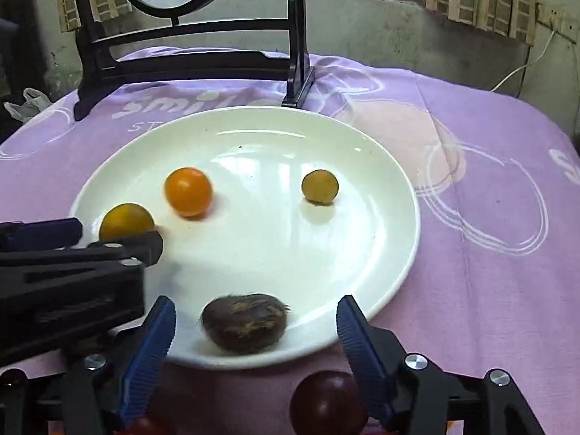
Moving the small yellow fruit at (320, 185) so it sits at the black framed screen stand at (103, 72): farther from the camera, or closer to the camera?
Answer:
farther
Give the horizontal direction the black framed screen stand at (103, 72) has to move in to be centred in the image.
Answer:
right
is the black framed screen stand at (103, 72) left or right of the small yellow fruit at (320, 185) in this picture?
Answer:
left
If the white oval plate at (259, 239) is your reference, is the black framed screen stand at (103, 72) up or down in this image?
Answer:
up
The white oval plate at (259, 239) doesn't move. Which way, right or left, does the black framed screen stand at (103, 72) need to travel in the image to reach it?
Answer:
right
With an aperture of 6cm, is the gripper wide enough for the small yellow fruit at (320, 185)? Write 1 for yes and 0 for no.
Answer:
1
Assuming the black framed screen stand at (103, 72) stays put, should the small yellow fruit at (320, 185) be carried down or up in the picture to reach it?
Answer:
up
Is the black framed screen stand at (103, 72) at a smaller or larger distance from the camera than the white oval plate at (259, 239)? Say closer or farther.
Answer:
farther
